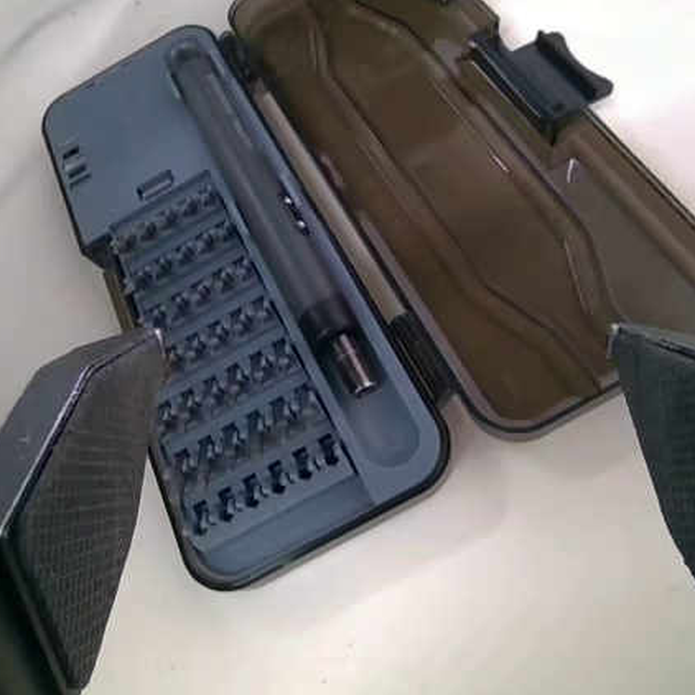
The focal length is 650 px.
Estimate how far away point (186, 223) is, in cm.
22.7
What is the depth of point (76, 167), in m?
0.255
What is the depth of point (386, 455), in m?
0.176
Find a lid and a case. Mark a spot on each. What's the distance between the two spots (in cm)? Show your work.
Lid: pixel (521, 231), depth ≈ 20.0 cm
Case: pixel (485, 226), depth ≈ 20.4 cm
Difference across the image ≈ 1.0 cm
Depth difference = 20.4 - 20.0 = 0.4 cm
Distance = √(difference across the image² + depth difference²) = √(1.0² + 0.4²) = 1.1 cm
